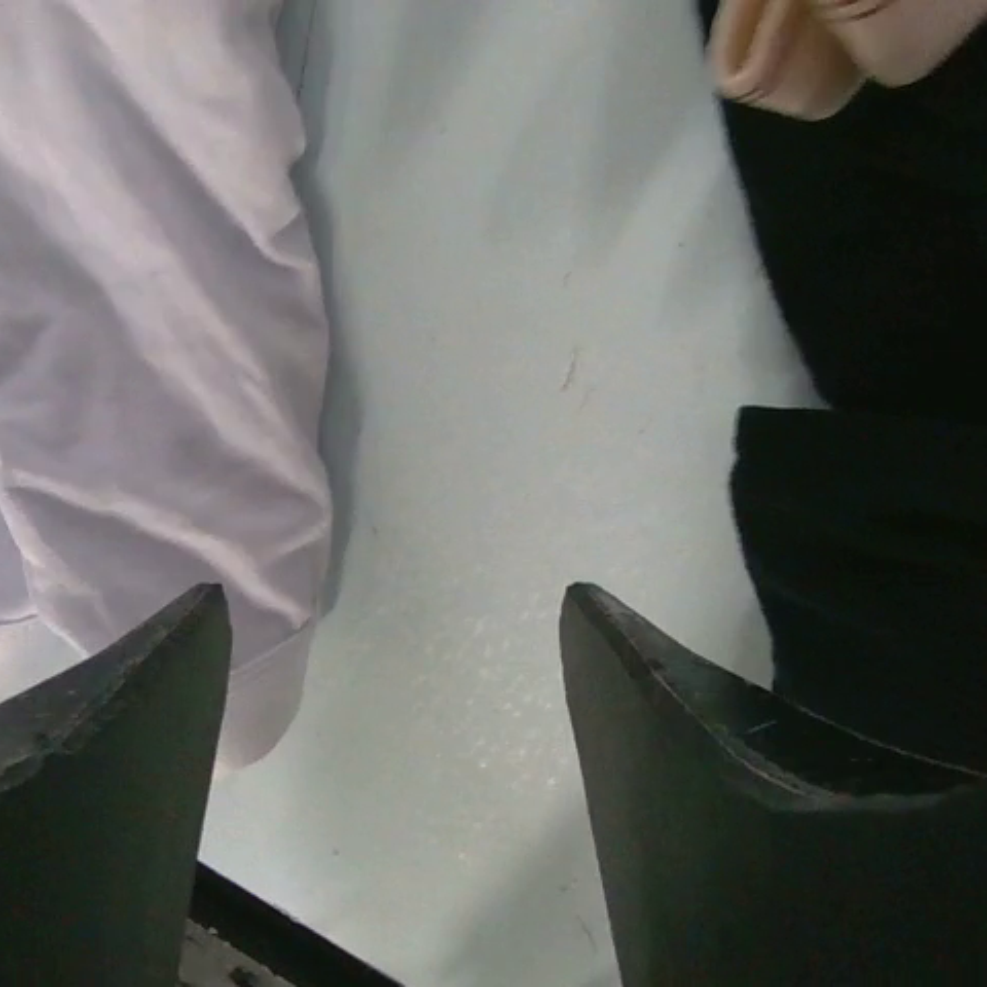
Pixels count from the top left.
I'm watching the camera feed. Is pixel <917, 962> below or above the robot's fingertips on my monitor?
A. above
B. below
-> B
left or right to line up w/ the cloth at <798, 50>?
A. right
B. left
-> A
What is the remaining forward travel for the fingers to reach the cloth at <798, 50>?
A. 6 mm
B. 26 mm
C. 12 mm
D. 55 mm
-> B
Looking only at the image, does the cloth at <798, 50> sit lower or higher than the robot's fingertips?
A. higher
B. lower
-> A
